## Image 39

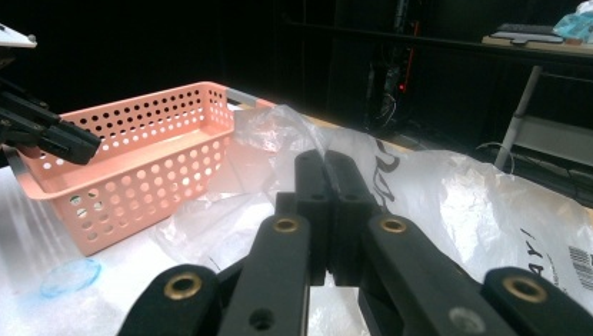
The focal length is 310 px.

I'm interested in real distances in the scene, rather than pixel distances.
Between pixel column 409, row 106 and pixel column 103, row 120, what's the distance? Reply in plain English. The distance is about 181.4 cm.
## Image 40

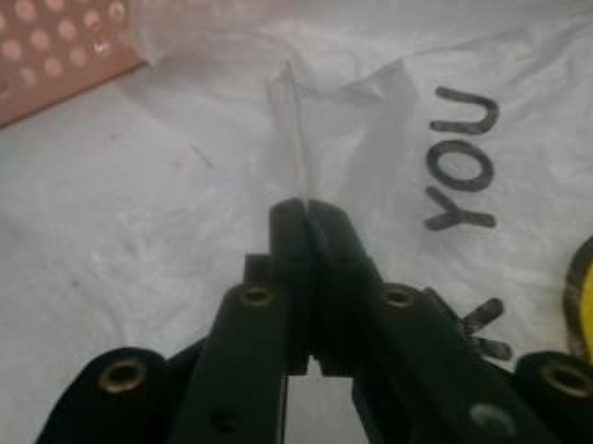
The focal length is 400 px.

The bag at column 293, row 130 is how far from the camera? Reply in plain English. The camera is 20.6 cm from the bag at column 293, row 130.
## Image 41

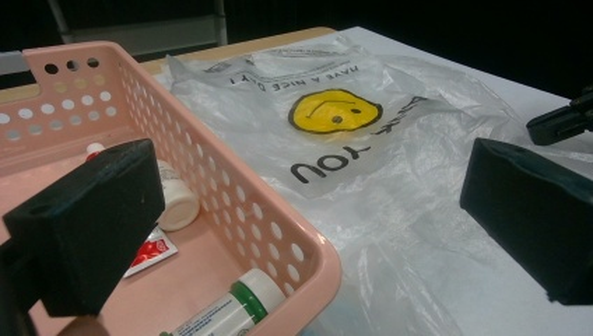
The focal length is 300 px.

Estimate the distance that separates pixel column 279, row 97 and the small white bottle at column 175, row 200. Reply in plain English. My estimate is 21.1 cm.
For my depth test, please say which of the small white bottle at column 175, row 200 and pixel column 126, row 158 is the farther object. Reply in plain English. The small white bottle at column 175, row 200 is more distant.
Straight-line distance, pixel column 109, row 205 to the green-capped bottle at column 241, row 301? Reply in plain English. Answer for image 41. approx 10.0 cm
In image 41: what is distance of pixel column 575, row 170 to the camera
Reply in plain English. Looks like 30.3 cm.
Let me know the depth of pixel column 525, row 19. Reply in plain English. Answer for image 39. That's 150.4 cm.
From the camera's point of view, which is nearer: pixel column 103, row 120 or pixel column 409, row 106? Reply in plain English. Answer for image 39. pixel column 103, row 120
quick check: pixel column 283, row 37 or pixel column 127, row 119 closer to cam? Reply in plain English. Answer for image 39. It looks like pixel column 127, row 119 is nearer.
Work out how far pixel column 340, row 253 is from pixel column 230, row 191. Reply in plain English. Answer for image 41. That's roughly 9.4 cm.
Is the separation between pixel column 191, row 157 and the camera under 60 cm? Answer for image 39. Yes
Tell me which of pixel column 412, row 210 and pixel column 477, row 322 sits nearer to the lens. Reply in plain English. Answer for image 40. Pixel column 477, row 322 is nearer.
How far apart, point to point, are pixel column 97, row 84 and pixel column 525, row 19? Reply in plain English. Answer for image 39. Approximately 189.9 cm.
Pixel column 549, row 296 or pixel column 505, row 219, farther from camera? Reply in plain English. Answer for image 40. Pixel column 505, row 219 is further.
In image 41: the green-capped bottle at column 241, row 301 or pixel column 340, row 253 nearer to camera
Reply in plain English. the green-capped bottle at column 241, row 301
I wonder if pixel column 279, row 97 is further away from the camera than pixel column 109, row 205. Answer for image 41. Yes
